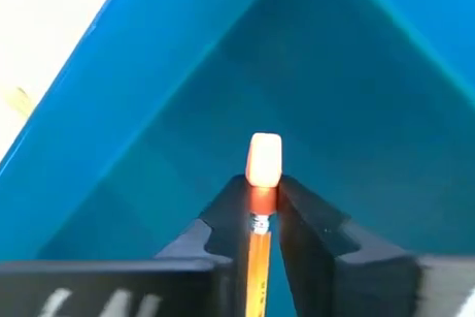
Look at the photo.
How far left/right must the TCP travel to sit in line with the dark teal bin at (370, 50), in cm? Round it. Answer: right 4
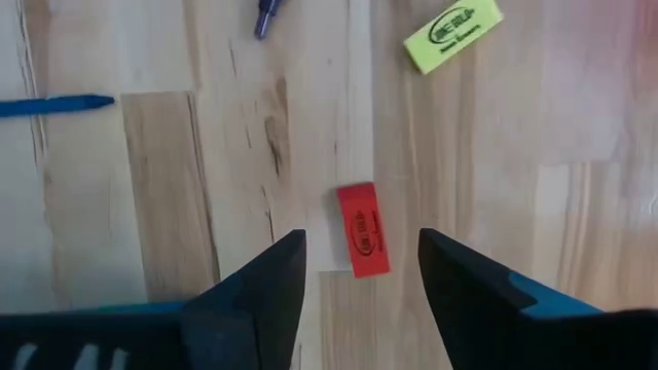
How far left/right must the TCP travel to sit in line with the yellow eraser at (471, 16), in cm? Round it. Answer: right 6
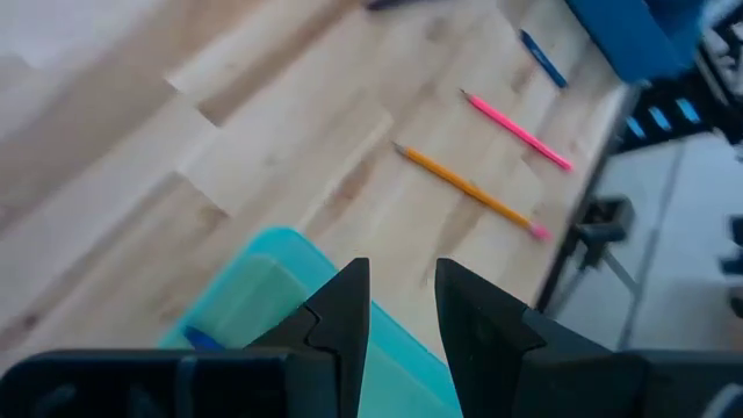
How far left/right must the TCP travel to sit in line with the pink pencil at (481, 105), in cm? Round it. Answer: right 10
